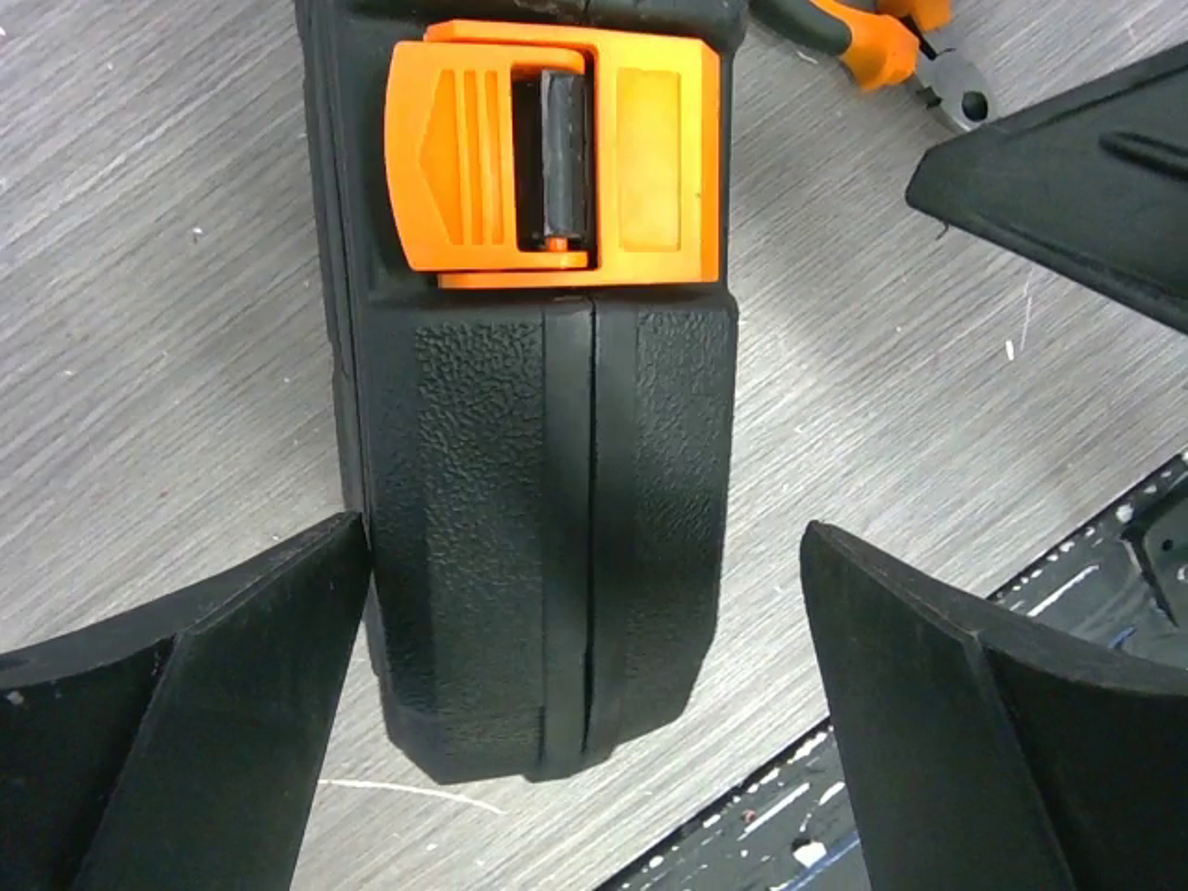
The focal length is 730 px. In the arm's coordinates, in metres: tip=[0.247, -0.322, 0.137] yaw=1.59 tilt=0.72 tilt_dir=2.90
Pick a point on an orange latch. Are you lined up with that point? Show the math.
Orange latch: pixel (455, 190)
Where the gripper would land if lowered straight down: (584, 531)
Offset right in the picture ≈ -0.026 m
Offset up in the picture ≈ 0.062 m
Picture right, in the arm's axes = (cos(yaw), sin(yaw)) = (cos(1.59), sin(1.59)) = (-0.019, 1.000)
Picture up, in the arm's axes = (-sin(yaw), cos(yaw)) = (-1.000, -0.019)
Move = offset right × picture right + offset up × picture up = -0.026 × (-0.019, 1.000) + 0.062 × (-1.000, -0.019) = (-0.062, -0.027) m
Target = tip + move = (0.247, -0.322) + (-0.062, -0.027) = (0.185, -0.349) m
Length of the move = √((-0.062)² + (-0.027)²) = 0.068 m
Lined up (within 0.02 m)? 0.068 ≥ 0.02, so no
